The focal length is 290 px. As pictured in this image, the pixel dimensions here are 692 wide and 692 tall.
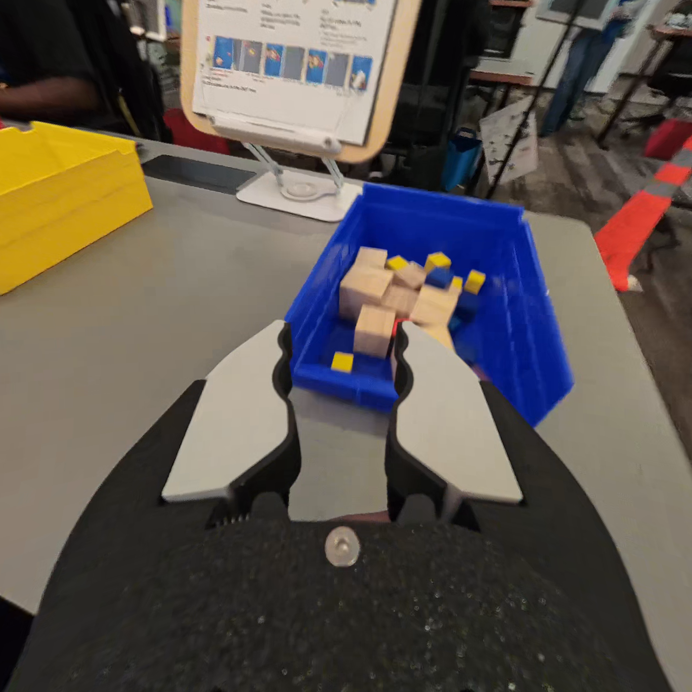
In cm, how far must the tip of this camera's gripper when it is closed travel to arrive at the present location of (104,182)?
51.7

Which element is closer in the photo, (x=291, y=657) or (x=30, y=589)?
(x=291, y=657)

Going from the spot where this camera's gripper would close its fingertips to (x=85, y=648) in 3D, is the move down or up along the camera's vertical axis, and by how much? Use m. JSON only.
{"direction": "down", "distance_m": 0.051}

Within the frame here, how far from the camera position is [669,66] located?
290.9 centimetres

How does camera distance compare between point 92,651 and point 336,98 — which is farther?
point 336,98

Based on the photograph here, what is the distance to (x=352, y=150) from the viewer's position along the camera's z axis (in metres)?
0.422

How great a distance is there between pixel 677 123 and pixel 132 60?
4389mm

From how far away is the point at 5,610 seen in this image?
0.223 m

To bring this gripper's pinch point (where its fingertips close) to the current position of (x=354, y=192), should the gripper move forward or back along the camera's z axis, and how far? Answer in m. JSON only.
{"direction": "forward", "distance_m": 0.459}

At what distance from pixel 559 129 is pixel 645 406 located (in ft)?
15.170

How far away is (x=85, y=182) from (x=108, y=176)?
3.8 centimetres

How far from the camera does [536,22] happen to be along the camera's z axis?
3.970m

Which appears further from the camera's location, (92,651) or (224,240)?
(224,240)

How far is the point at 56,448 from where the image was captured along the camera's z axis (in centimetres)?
25.5

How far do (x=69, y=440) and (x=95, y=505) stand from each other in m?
0.286

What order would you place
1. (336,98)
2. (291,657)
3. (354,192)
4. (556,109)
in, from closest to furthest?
(291,657), (336,98), (354,192), (556,109)

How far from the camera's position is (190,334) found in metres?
0.345

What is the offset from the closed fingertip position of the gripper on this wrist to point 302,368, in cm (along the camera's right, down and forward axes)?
(-3.8, 3.0, 11.3)

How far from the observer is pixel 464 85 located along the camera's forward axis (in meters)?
1.430

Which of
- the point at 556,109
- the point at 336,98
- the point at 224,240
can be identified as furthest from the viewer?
the point at 556,109

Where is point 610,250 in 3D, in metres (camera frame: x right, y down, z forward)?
(1.351, -0.487, 1.483)

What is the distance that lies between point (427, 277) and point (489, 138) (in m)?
2.189

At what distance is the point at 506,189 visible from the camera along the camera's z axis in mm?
2283

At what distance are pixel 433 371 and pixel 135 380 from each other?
0.324m

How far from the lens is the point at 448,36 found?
3.926ft

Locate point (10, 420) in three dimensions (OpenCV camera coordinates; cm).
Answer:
(-30.9, 6.9, 26.8)

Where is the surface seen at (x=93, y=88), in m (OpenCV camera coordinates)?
(-0.873, -0.889, 1.003)
